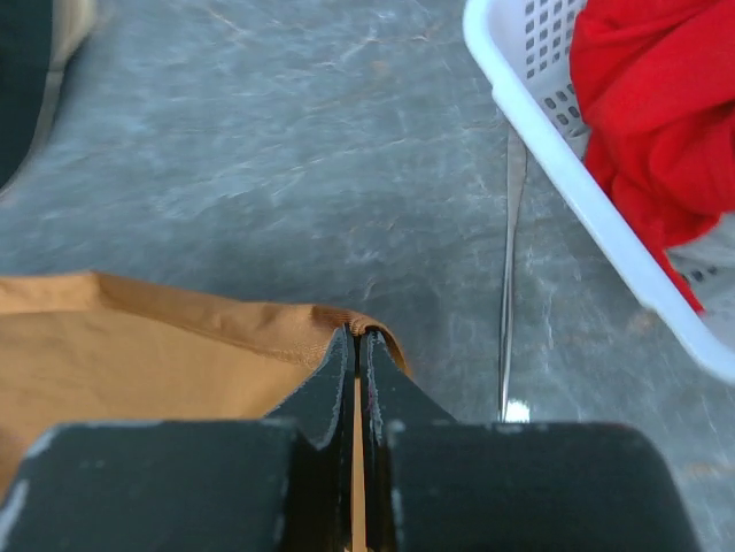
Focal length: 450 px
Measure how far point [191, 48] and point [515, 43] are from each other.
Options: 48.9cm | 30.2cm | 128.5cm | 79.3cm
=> 30.2cm
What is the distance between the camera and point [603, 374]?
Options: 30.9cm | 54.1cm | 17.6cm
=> 30.9cm
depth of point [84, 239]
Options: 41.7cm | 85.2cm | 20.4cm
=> 41.7cm
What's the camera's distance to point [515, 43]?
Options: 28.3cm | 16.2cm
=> 28.3cm
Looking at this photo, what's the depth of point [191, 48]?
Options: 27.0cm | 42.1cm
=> 42.1cm
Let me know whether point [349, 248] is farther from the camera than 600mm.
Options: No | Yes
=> No
